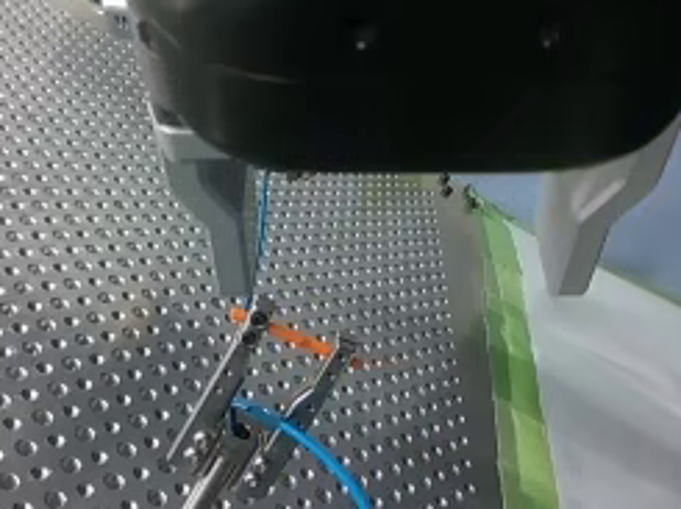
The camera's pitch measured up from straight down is 63 degrees.
